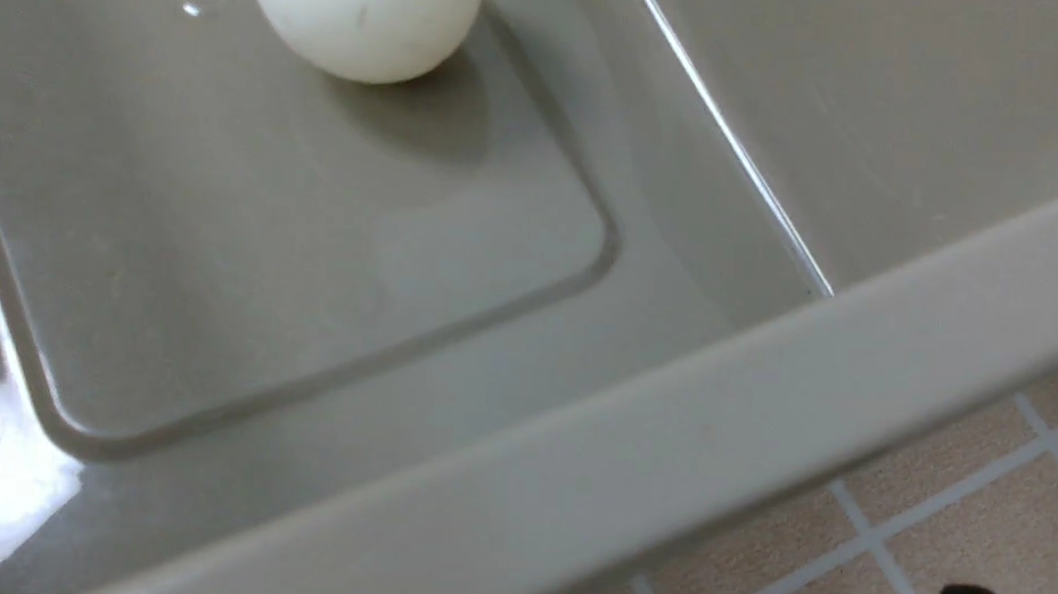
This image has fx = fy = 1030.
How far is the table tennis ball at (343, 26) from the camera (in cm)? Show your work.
True size ≈ 3.4 cm
Edge pixels: (272, 26), (470, 26)
Size in the image = 470 − 272 = 198 px
Depth = focal length × true size / size in the image = 1030 × 3.4 / 198 = 17.7 cm
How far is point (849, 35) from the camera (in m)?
0.181
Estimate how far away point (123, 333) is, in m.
0.168
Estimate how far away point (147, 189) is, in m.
0.179
